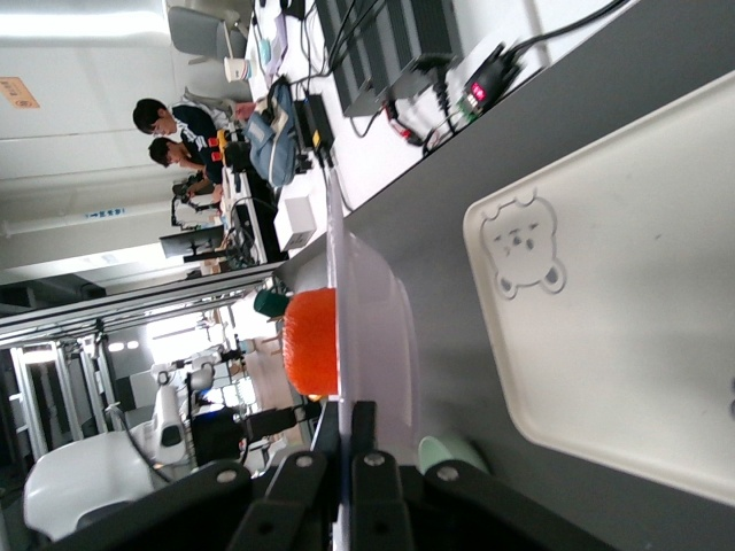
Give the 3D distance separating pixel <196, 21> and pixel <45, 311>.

It's about 2007 mm.

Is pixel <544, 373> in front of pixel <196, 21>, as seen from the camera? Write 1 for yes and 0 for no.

1

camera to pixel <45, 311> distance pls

That's 1205 mm.

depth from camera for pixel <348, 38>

Roughly 592 mm.

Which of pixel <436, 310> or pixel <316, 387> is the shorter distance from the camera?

The closer one is pixel <316, 387>.

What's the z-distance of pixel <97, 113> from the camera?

Close to 3453 mm.

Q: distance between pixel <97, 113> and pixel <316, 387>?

They're about 4106 mm apart.

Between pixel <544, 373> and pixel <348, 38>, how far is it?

It's about 488 mm.

